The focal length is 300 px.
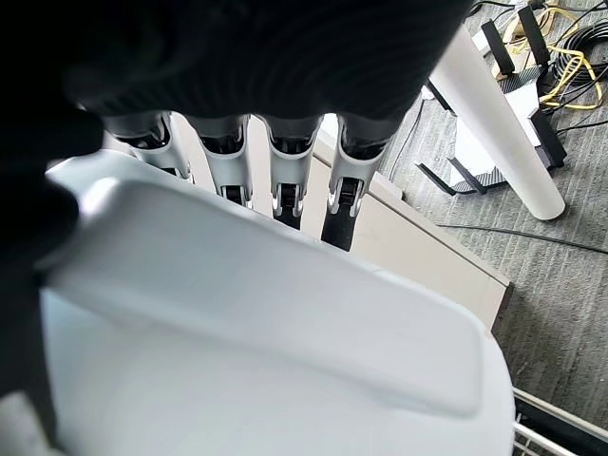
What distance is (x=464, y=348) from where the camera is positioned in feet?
0.268

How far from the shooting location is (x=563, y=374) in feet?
1.984

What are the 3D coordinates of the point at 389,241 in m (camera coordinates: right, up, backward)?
(0.164, 0.003, -0.492)

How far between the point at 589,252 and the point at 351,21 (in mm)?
906

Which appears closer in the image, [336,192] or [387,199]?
[336,192]

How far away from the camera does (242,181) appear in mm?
140

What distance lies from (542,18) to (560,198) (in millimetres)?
675

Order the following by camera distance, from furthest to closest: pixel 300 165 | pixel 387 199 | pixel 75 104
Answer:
pixel 387 199
pixel 300 165
pixel 75 104

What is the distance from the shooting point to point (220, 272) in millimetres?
68

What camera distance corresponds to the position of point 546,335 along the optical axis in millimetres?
663

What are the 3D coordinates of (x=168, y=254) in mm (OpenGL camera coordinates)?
(-26, -2, -65)

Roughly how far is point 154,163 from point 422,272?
54.3 centimetres

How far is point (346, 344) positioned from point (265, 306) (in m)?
0.021

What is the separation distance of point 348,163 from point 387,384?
0.066 meters

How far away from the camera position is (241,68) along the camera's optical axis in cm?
4.9

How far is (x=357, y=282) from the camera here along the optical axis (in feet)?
0.260

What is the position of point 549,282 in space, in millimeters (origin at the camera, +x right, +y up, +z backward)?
(605, -91, -701)

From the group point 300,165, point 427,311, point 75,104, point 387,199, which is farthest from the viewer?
point 387,199

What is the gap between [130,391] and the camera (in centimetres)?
6.3

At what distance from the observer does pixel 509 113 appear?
0.556 metres

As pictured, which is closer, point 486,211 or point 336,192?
point 336,192

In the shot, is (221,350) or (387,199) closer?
(221,350)

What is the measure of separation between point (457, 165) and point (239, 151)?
2.792ft
